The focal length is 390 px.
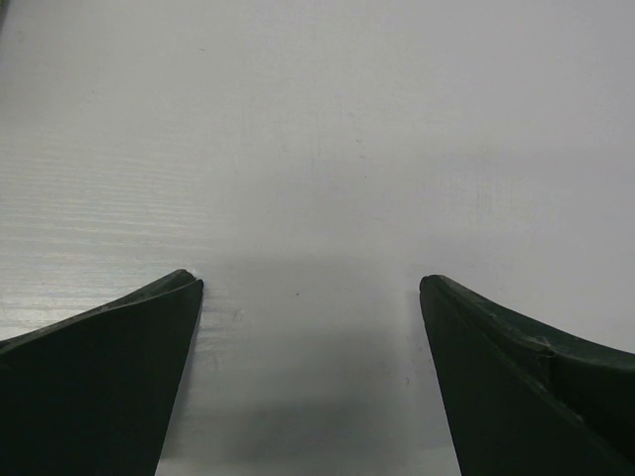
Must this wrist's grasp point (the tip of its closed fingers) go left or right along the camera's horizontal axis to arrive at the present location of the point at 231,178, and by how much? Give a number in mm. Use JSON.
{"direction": "left", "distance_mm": 33}

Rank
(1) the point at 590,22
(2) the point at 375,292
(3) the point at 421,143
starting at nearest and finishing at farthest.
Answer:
(2) the point at 375,292 → (3) the point at 421,143 → (1) the point at 590,22

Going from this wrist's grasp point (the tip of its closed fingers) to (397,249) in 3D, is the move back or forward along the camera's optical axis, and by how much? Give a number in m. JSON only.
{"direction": "forward", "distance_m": 0.024}

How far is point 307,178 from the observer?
6.91 inches

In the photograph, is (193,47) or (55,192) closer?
(55,192)

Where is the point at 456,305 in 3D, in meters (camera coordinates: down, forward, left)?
(0.021, 0.113, -0.041)

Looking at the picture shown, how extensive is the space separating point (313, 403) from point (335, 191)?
8.9cm

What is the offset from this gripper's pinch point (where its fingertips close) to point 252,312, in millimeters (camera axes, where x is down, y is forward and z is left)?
(12, 4, 22)

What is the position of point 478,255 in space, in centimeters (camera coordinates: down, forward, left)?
(0.9, 18.1, -7.6)

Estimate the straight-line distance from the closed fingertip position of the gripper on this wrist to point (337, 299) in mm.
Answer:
19

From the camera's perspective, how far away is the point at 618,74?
24.0cm

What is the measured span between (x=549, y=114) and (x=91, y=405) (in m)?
0.248

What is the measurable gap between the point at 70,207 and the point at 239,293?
0.074m

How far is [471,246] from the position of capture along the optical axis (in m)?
0.182

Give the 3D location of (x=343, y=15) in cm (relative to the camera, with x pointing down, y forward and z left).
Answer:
(-11.9, 21.0, -1.6)

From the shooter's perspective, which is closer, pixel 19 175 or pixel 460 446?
pixel 460 446

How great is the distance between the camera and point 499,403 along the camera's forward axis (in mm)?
88

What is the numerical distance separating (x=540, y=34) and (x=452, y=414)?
0.774 ft

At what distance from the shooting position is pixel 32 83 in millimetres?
163

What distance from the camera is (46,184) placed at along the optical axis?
152mm

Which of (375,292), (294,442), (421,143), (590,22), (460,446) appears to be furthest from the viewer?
(590,22)

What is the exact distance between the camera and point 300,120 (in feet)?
0.603

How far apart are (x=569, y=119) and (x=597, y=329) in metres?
0.118

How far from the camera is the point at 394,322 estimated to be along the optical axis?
163 millimetres

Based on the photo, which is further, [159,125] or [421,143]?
[421,143]

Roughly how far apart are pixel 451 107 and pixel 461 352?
0.142 m

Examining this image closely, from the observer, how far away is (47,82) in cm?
16.4
